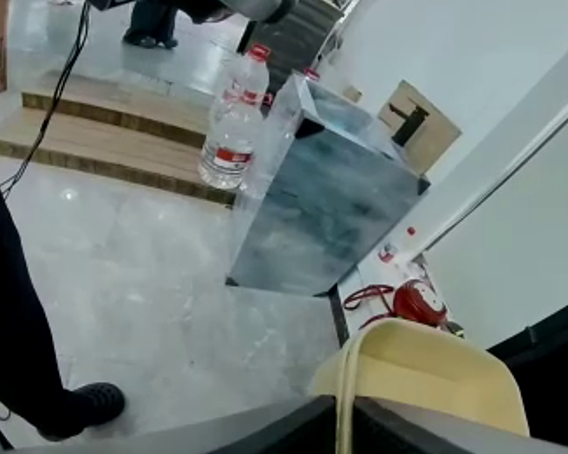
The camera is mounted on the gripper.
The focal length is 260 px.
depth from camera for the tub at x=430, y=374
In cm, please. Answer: 14.1 centimetres.
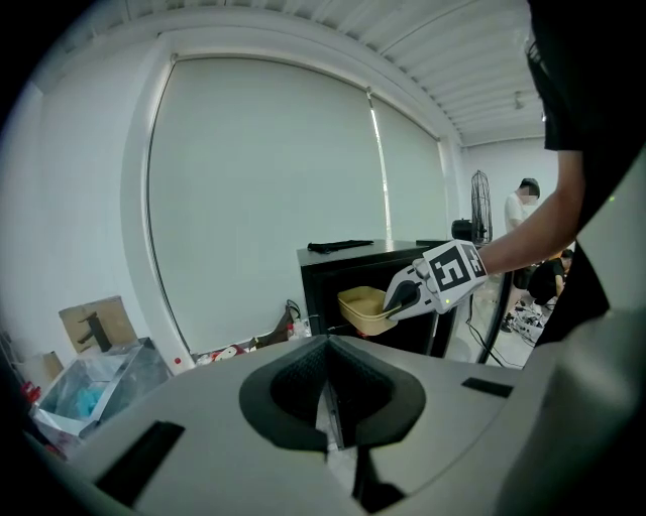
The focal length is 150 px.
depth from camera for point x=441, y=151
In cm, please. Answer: 190.2 centimetres.
